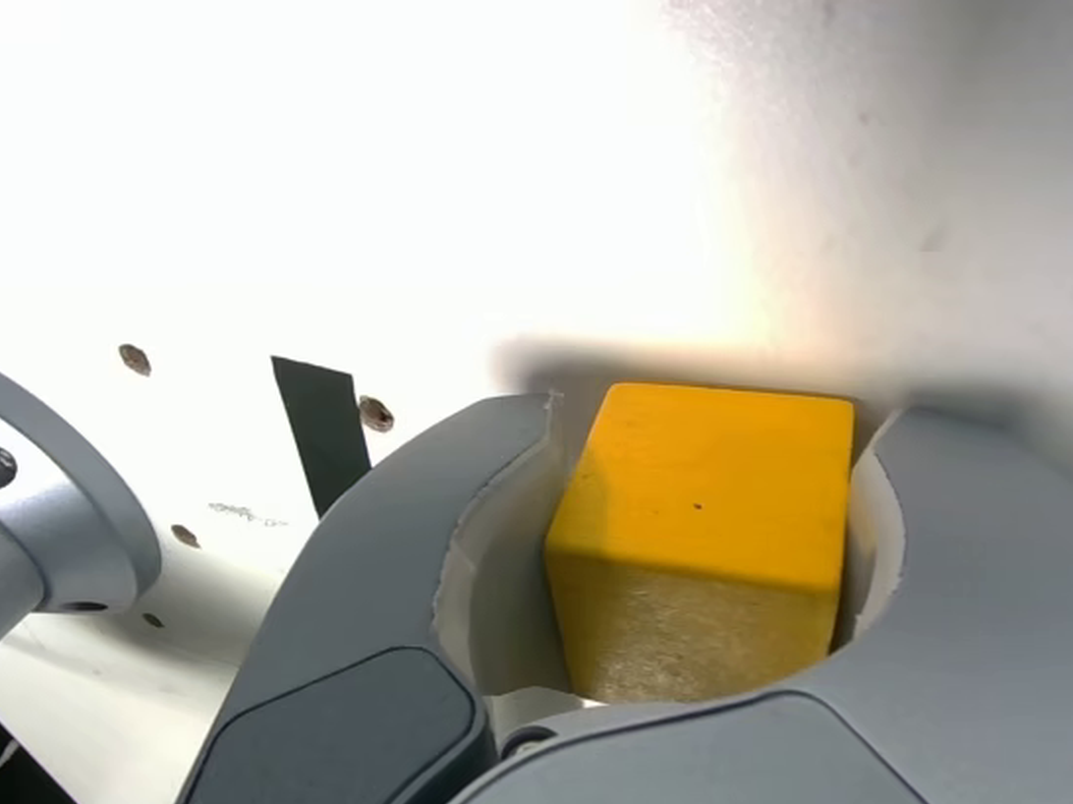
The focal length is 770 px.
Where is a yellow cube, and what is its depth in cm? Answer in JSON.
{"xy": [696, 529], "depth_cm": 10.4}
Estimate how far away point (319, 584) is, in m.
0.084
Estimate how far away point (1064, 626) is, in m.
0.066
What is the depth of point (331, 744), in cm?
6.7
